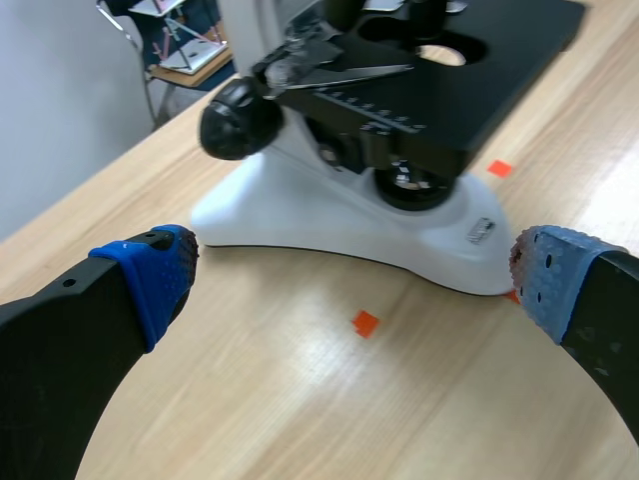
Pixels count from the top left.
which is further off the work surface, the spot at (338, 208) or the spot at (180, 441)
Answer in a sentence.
The one that's higher is the spot at (338, 208).
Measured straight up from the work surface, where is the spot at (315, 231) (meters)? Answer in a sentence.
The spot at (315, 231) is 0.043 m above the work surface.
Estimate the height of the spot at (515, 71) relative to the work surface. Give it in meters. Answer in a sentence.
The spot at (515, 71) is 0.182 m above the work surface.
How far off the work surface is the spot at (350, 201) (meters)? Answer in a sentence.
Relative to the work surface, the height of the spot at (350, 201) is 0.066 m.
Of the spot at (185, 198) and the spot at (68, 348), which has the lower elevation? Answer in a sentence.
The one that's lower is the spot at (185, 198).
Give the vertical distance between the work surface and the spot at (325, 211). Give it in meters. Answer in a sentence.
Measured up from the work surface, the spot at (325, 211) is at 0.058 m.
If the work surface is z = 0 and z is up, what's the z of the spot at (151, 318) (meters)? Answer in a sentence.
The spot at (151, 318) is 0.224 m above the work surface.
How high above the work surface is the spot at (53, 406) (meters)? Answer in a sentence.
Relative to the work surface, the height of the spot at (53, 406) is 0.242 m.
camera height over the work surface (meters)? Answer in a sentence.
The camera is 0.305 m above the work surface.
